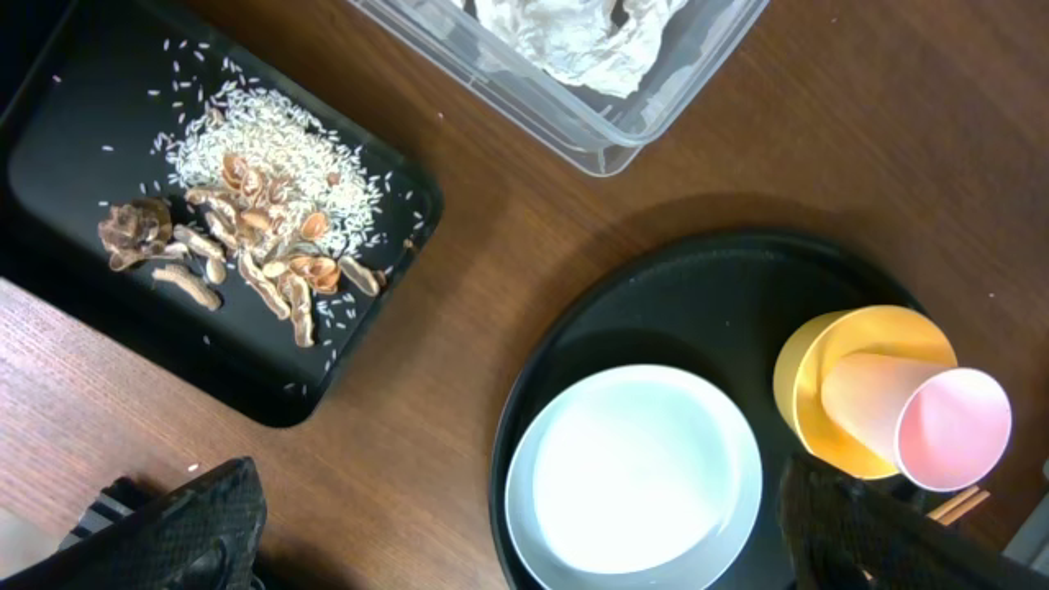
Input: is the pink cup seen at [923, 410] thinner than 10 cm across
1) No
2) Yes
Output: 2)
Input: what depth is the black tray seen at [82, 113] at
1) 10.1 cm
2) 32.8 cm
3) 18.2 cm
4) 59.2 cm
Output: 2)
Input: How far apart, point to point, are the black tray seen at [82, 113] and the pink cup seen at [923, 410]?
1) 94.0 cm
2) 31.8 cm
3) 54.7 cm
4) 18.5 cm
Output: 3)
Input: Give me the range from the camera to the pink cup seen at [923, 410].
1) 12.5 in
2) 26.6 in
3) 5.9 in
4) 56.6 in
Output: 1)
